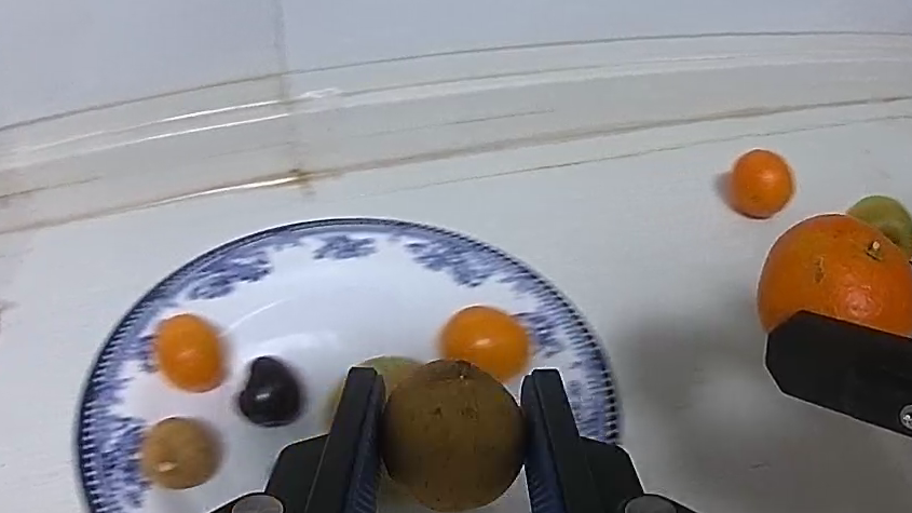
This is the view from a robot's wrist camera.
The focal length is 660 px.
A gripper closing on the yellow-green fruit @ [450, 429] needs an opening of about three centimetres.
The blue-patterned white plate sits thirty-one centimetres from the camera.
